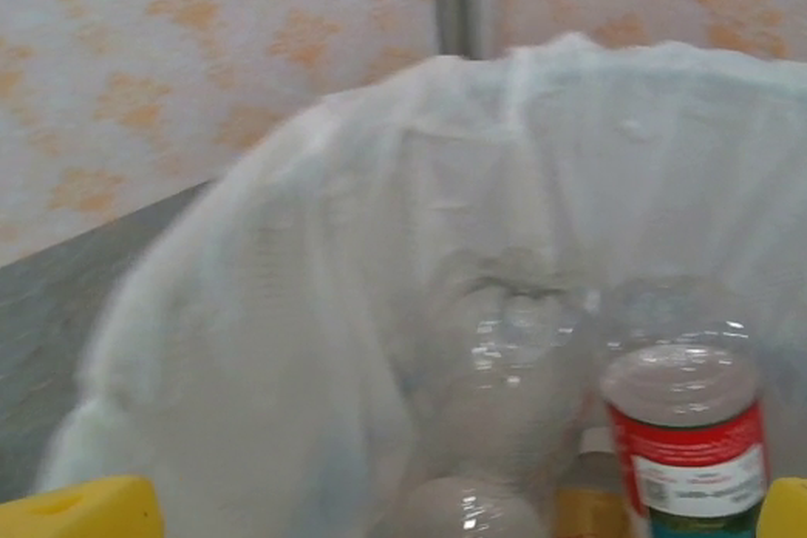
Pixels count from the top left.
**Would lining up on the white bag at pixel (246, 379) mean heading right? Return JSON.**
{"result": false}

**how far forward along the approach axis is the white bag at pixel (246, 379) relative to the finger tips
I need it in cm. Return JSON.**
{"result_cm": 6.8}

